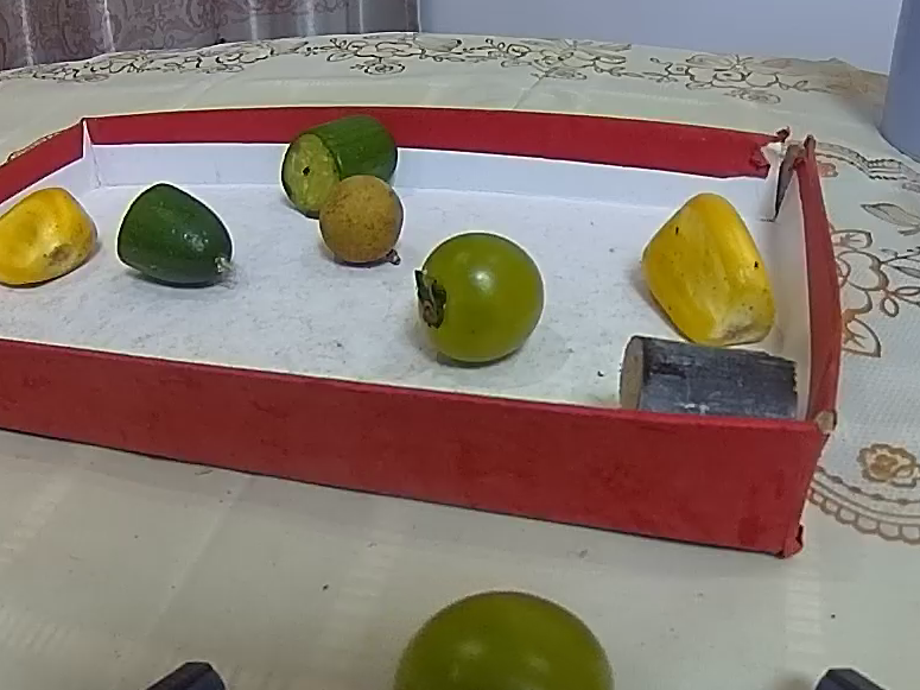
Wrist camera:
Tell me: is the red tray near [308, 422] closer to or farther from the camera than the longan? closer
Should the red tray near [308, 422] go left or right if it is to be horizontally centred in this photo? right
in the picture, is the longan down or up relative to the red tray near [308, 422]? up
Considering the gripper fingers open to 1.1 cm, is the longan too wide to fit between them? yes
